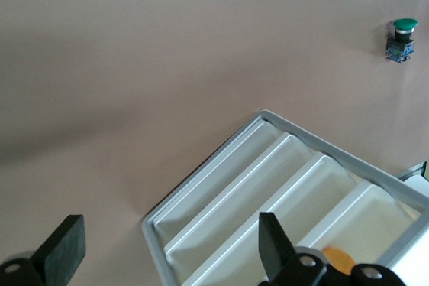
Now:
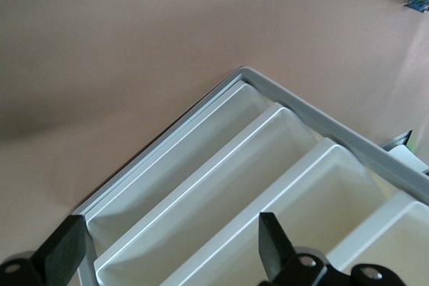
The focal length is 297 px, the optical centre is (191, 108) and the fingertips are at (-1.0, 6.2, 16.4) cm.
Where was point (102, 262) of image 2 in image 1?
[167, 249]
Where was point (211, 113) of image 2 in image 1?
[241, 143]
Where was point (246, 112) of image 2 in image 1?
[267, 141]
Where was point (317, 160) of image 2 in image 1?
[312, 166]
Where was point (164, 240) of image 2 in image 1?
[211, 236]
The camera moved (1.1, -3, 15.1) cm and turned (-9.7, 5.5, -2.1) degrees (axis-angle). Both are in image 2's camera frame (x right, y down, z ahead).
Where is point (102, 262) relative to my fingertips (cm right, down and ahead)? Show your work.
In image 1: (167, 249)
Lens distortion: small
With the camera's turn undone = (167, 249) rotated by (9.7, -5.5, 2.1) degrees = (136, 191)
Shift in y = 191 - 262 = -71 px
Pixels from centre = 191 - 108 = 83 px
Depth = (focal length * move down - pixels from centre * move ahead) / shift = (297 * (-3) - 83 * 15.1) / (-71) = (-891 - 1253.3) / (-71) = -2144.3 / (-71) = 30.2 cm
Right of the camera ~ -9.1 cm
Down from the camera ~ 15.9 cm
Offset = (right, down, depth) - fingertips = (-9.1, 15.9, 30.2) - (-1.0, 6.2, 16.4) = (-8.1, 9.7, 13.8) cm
Is that point where the fingertips would close? no
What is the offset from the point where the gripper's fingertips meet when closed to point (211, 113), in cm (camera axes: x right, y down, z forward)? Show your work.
In image 1: (241, 143)
Lens distortion: small
With the camera's turn undone = (241, 143) rotated by (9.7, -5.5, 2.1) degrees = (211, 94)
Shift in y = 94 - 113 = -19 px
Pixels from centre = 94 - 108 = -14 px
Depth = (focal length * move down - pixels from centre * move ahead) / shift = (297 * (-3) - (-14) * 15.1) / (-19) = (-891 - (-211.4)) / (-19) = -679.6 / (-19) = 35.8 cm
Right of the camera = (x - centre x) * depth / focal length = (211 - 191) * 35.8 / 297 = 2.4 cm
Down from the camera = (y - centre y) * depth / focal length = (113 - 108) * 35.8 / 297 = 0.6 cm
Offset = (right, down, depth) - fingertips = (2.4, 0.6, 35.8) - (-1.0, 6.2, 16.4) = (3.4, -5.6, 19.4) cm
Is that point where the fingertips would close? no
